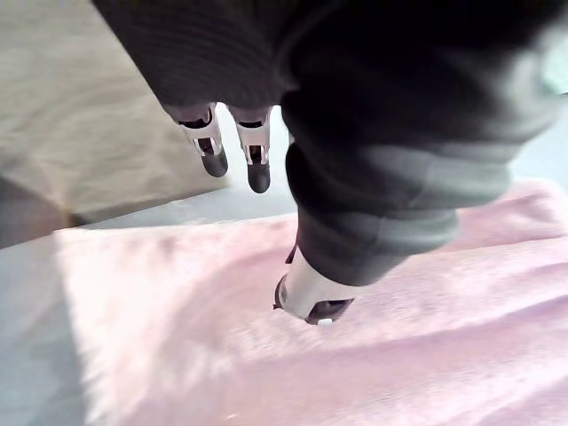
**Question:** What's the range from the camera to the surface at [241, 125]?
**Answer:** The surface at [241, 125] sits about 0.143m away.

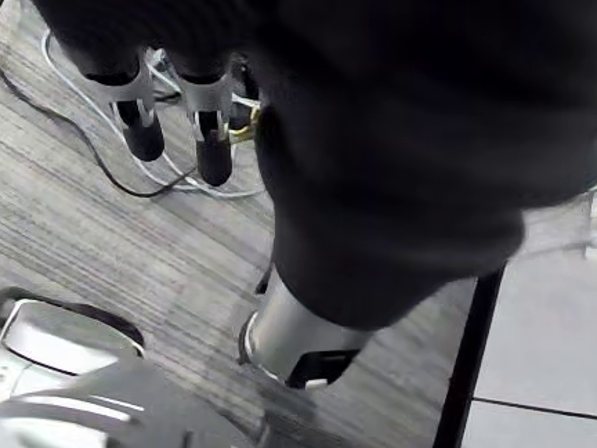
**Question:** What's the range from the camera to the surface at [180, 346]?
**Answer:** The surface at [180, 346] sits about 0.617m away.

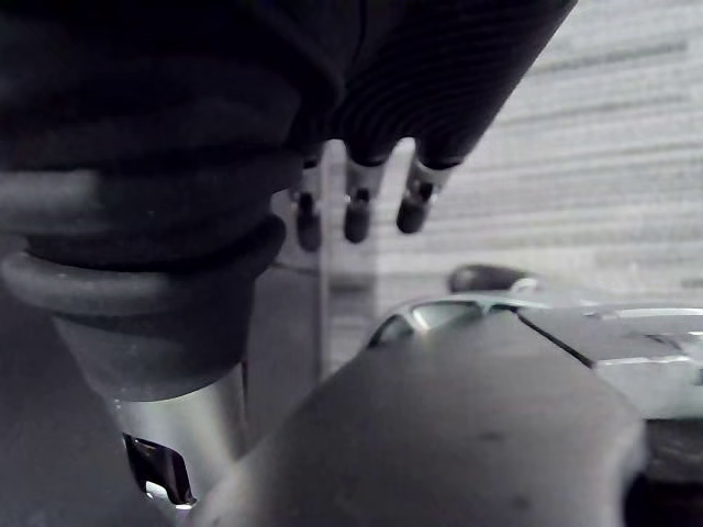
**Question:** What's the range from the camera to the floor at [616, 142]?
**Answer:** The floor at [616, 142] sits about 0.464m away.

